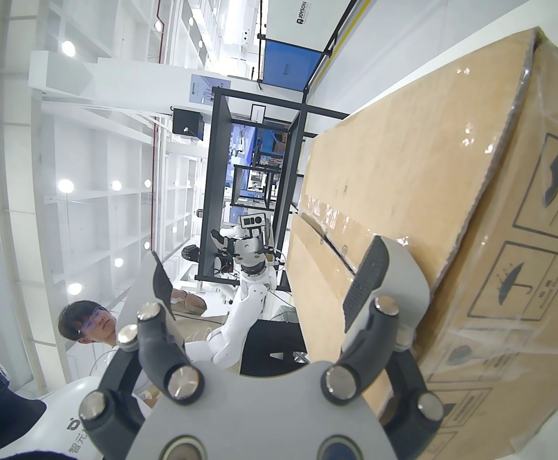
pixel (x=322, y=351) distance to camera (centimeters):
18.7
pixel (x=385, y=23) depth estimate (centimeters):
148.8
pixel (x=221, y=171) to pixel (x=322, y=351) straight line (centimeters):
93.4
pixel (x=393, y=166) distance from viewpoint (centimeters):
12.1
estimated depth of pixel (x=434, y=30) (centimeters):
100.4
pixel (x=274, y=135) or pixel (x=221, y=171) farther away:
pixel (x=274, y=135)
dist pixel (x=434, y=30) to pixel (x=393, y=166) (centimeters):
159.3
